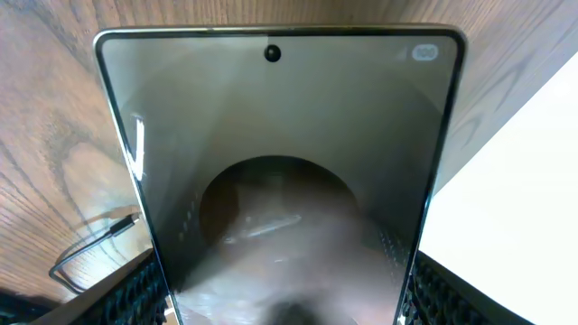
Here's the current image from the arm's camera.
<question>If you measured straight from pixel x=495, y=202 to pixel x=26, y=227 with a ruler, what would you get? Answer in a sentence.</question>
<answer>I'd say 68.5 centimetres.</answer>
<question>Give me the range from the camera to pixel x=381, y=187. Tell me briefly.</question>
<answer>8.3 centimetres.</answer>
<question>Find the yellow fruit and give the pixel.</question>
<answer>I can't see the yellow fruit here.</answer>
